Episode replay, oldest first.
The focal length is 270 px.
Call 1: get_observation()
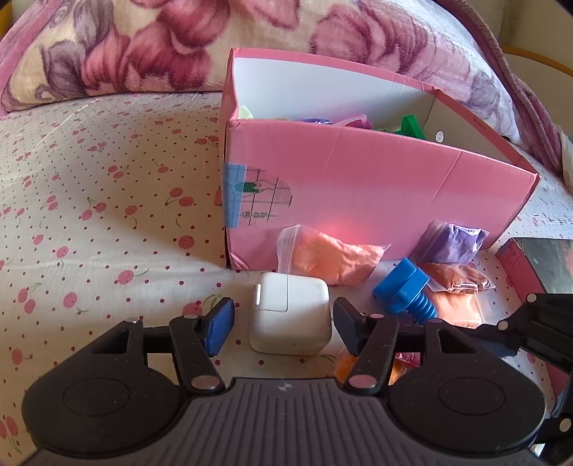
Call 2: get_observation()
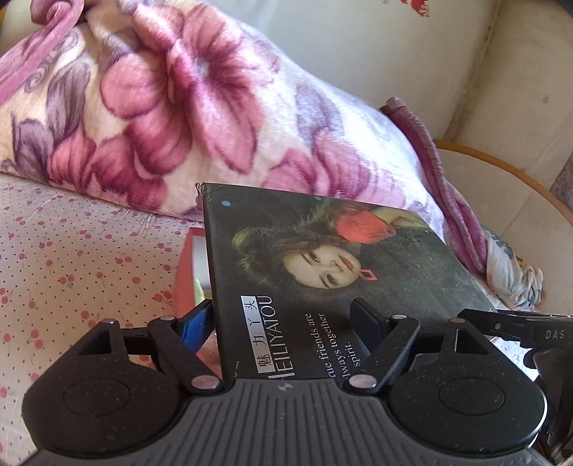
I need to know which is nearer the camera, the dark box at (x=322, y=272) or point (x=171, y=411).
point (x=171, y=411)

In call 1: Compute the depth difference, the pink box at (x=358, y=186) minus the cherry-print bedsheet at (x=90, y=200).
-66 mm

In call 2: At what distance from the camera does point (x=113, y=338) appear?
73 mm

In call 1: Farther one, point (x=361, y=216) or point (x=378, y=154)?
point (x=361, y=216)

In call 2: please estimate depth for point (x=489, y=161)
1092 mm

